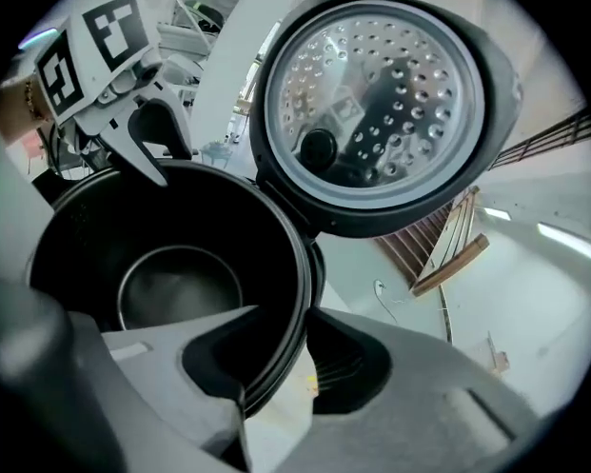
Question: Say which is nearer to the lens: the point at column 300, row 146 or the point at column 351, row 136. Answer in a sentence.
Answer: The point at column 351, row 136 is closer to the camera.

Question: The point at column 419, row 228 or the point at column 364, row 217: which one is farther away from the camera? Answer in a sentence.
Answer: I'd go with the point at column 419, row 228.

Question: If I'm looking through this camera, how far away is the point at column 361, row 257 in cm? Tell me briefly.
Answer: 164.8 cm from the camera.

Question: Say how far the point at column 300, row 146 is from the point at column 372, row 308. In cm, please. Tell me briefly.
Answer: Roughly 147.6 cm in a straight line.

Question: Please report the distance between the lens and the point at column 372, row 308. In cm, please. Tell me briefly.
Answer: Close to 118.0 cm.

